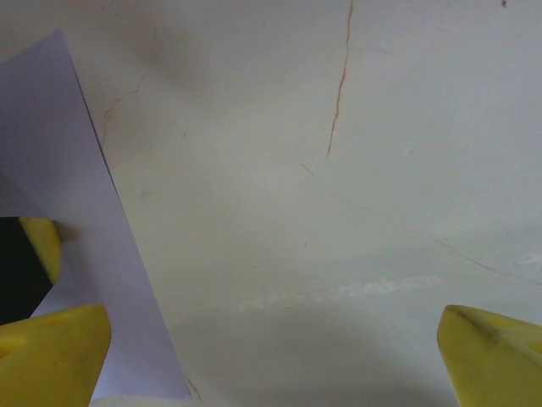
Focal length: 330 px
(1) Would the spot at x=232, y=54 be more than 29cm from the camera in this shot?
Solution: Nope.
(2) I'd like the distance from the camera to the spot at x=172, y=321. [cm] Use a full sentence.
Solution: The spot at x=172, y=321 lies at roughly 17cm from the camera.
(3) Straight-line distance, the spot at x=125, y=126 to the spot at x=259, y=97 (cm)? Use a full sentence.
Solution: Measured point to point, the spot at x=125, y=126 and the spot at x=259, y=97 are 7cm apart.
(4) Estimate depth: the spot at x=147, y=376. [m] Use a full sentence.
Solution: Along the camera's viewing axis, the spot at x=147, y=376 is 0.19m out.
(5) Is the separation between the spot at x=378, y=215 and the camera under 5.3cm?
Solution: Nope.
